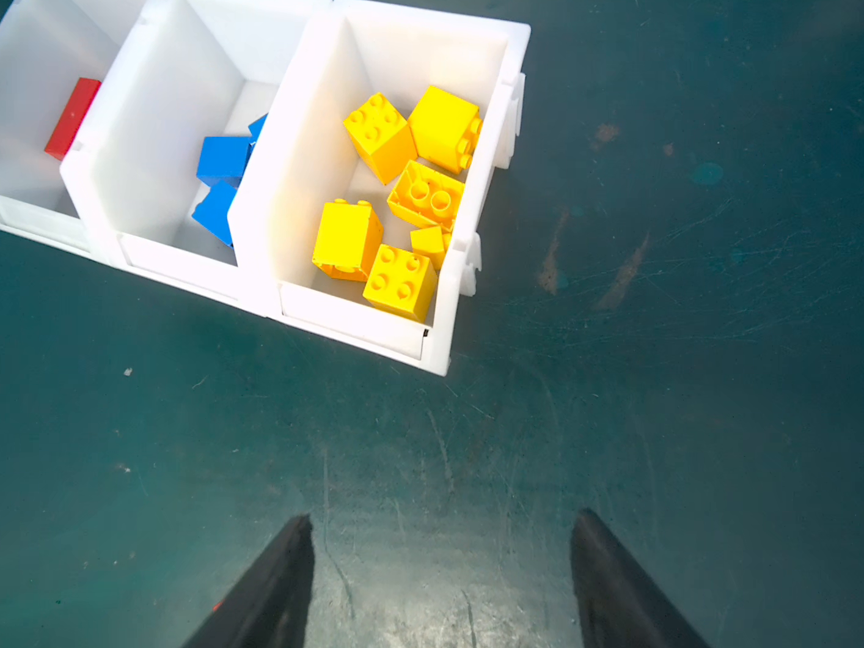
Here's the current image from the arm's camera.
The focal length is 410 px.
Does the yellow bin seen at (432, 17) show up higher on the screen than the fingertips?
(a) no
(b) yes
(b)
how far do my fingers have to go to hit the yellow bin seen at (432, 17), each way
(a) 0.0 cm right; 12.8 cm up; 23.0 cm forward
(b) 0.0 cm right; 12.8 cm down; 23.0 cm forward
(a)
